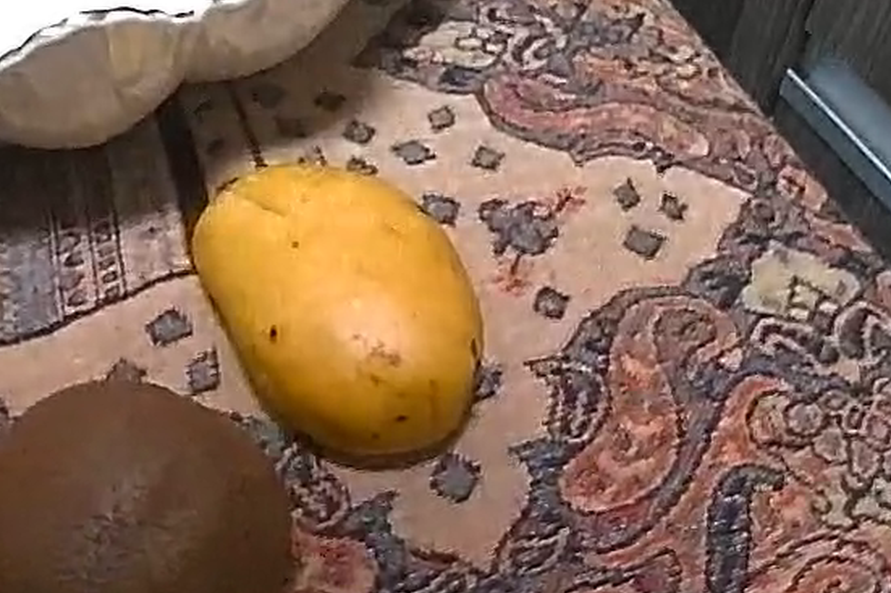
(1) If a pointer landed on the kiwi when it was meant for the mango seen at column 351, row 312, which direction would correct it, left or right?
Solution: Right
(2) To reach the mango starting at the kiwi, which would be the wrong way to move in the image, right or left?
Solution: Left
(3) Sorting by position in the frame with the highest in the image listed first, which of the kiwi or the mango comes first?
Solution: The mango
